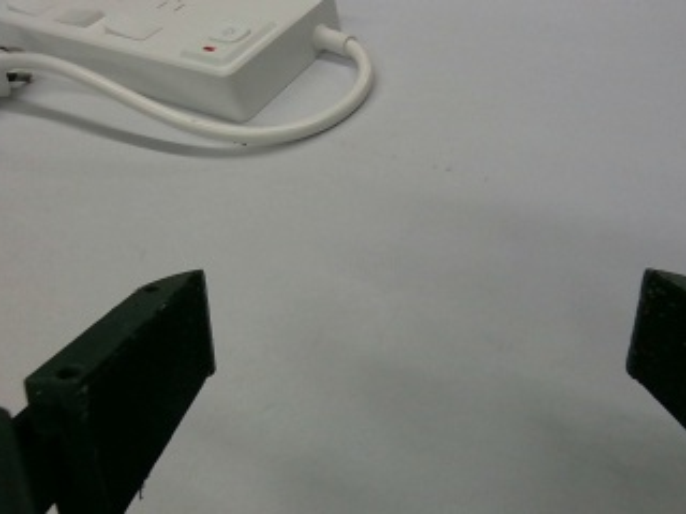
The actual distance between pixel [303, 390] and pixel [151, 345] is close to 6.6 centimetres.
In the comparison between pixel [363, 266] and pixel [254, 56], the closer to the camera is pixel [363, 266].
The distance between the lens and pixel [118, 129] is 23.1 centimetres.
